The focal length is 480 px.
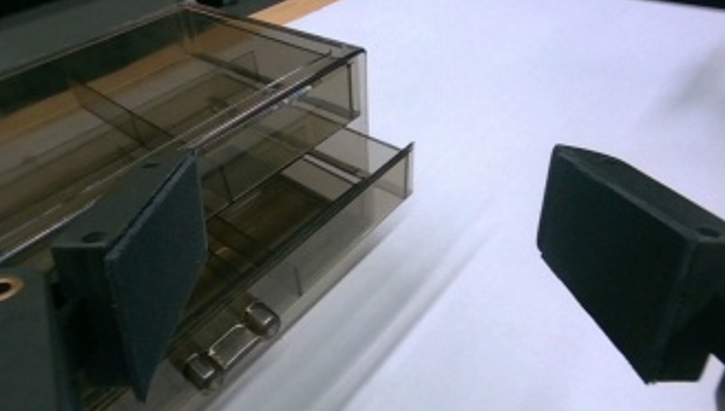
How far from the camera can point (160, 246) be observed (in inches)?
3.22

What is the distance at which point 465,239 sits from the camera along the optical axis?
26.4 cm

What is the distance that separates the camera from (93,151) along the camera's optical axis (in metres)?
0.22

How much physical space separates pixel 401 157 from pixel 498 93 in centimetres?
20.1

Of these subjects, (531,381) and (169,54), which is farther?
(169,54)

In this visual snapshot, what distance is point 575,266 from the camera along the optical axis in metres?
0.09

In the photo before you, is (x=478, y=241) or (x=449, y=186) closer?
(x=478, y=241)

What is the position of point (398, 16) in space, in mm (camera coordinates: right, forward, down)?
(39, 511, -203)

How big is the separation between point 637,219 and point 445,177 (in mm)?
225

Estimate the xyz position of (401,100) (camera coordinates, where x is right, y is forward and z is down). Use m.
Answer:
(0.030, 0.378, -0.083)

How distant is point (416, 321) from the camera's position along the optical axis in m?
0.23

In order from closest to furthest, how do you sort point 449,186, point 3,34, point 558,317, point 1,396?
1. point 1,396
2. point 558,317
3. point 449,186
4. point 3,34

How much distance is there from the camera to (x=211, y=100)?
0.815 feet

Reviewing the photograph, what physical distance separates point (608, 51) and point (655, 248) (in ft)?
1.37

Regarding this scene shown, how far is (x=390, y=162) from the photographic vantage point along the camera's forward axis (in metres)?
0.21

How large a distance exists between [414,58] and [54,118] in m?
0.30

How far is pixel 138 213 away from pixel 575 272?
8.0 cm

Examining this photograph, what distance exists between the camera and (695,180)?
0.972 feet

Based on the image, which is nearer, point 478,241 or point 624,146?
point 478,241

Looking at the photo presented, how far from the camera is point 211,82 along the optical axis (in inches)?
10.21

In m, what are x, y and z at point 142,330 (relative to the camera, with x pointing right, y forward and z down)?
(-0.035, 0.076, 0.020)

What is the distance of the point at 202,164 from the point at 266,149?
1.19 inches

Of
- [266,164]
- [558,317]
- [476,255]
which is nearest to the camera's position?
[266,164]
